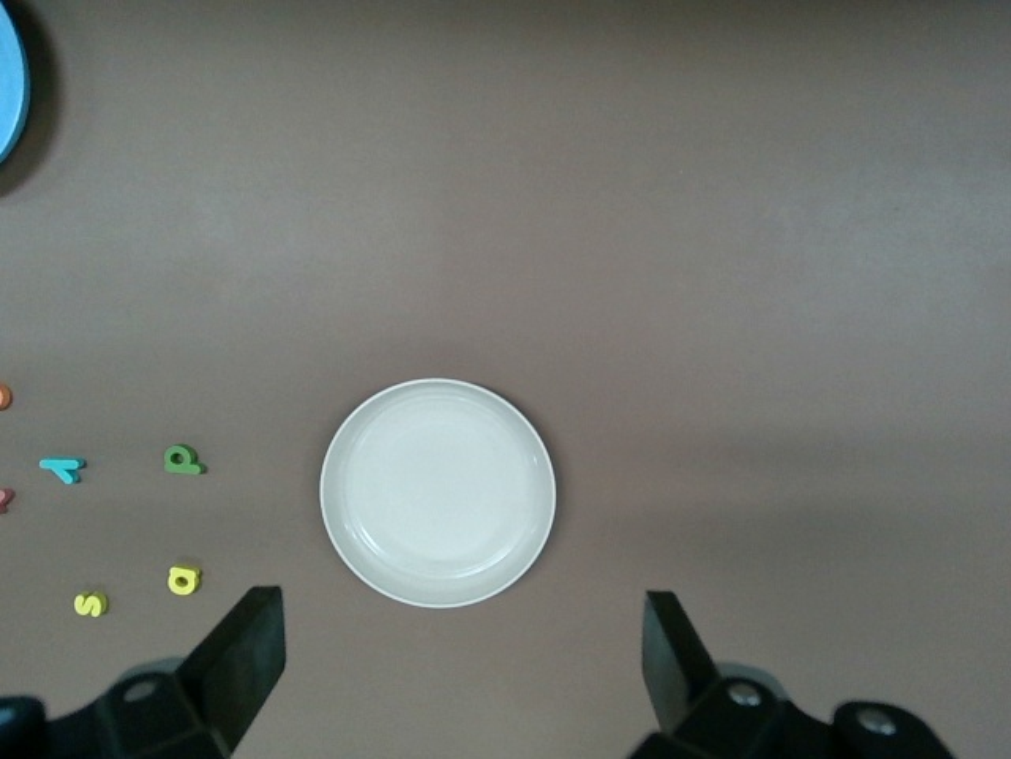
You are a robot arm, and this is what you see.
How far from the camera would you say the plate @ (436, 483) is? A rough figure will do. Around 21 in
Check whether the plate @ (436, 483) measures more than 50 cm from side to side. No
